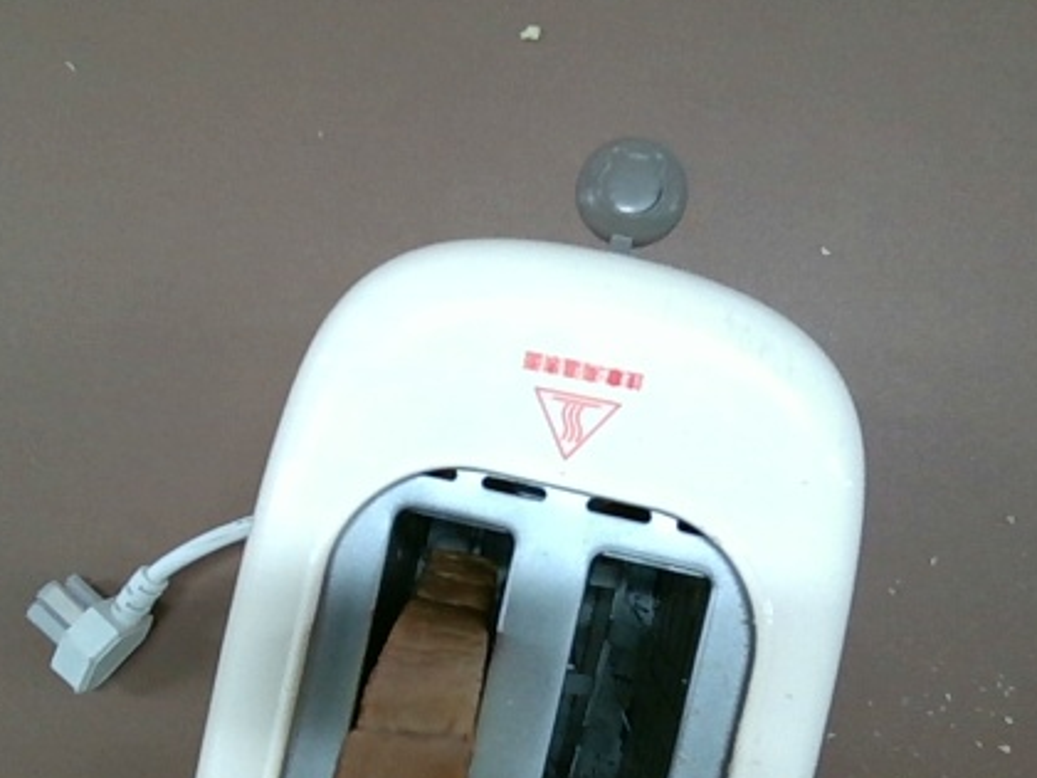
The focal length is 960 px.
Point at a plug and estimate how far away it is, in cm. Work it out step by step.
Position in the image: (92, 633)
Edges: (52, 584), (125, 657)
Apparent size = sqrt((125 - 52)**2 + (657 - 584)**2) = 103 px
Actual size ~ 3.8 cm
Distance = focal length * actual size / apparent size = 960 * 3.8 / 103 = 35.4 cm
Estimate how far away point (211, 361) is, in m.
0.357
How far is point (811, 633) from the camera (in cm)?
19.3
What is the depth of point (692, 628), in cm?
20.0
